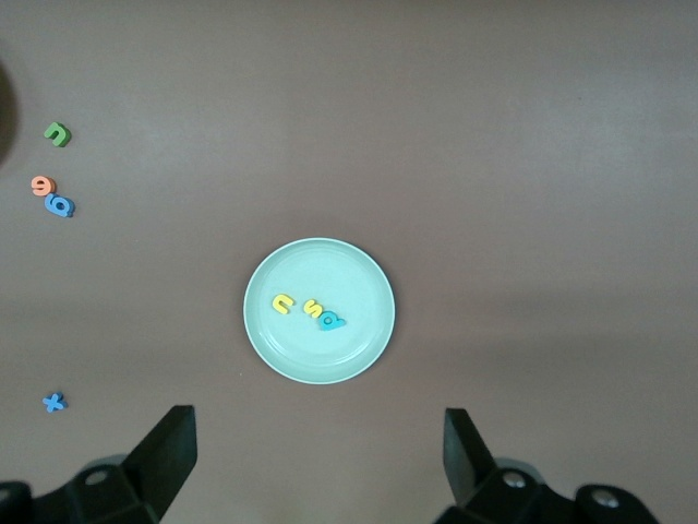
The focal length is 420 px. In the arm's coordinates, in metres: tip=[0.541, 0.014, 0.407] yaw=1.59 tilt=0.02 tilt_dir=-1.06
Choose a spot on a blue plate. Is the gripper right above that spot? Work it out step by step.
Blue plate: pixel (328, 348)
Where the gripper would land: (345, 270)
Gap right in the image ≈ -0.025 m
Gap up in the image ≈ -0.110 m
Image right, in the arm's axes = (cos(yaw), sin(yaw)) = (cos(1.59), sin(1.59)) = (-0.019, 1.000)
Image up, in the arm's axes = (-sin(yaw), cos(yaw)) = (-1.000, -0.019)
Move = gap right × image right + gap up × image up = -0.025 × (-0.019, 1.000) + (-0.110) × (-1.000, -0.019) = (0.110, -0.023) m
New position = tip + move = (0.541, 0.014) + (0.110, -0.023) = (0.651, -0.009) m
Length of the move = √(0.110² + (-0.023)²) = 0.112 m
Lined up (within 0.02 m)? 0.112 ≥ 0.02, so no
